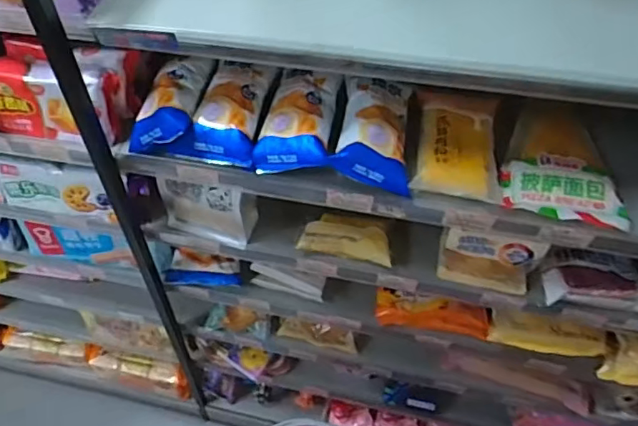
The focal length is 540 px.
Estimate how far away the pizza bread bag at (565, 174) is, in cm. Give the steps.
Edges: (501, 203), (624, 203)
Actual size ≈ 15.5 cm
Size in pixels = 624 - 501 = 123 px
Depth = focal length · actual size / size in pixels = 540 · 15.5 / 123 = 68.0 cm
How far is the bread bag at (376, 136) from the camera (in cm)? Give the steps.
Edges: (371, 78), (371, 186)
Actual size ≈ 13.7 cm
Size in pixels = 186 - 78 = 108 px
Depth = focal length · actual size / size in pixels = 540 · 13.7 / 108 = 68.5 cm
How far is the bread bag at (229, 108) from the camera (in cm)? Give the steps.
Edges: (246, 63), (217, 164)
Actual size ≈ 13.9 cm
Size in pixels = √((246 - 217)² + (164 - 63)²) = 105 px
Depth = focal length · actual size / size in pixels = 540 · 13.9 / 105 = 71.5 cm
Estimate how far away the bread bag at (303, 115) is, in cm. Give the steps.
Edges: (304, 70), (287, 172)
Actual size ≈ 13.5 cm
Size in pixels = √((304 - 287)² + (172 - 70)²) = 103 px
Depth = focal length · actual size / size in pixels = 540 · 13.5 / 103 = 70.8 cm
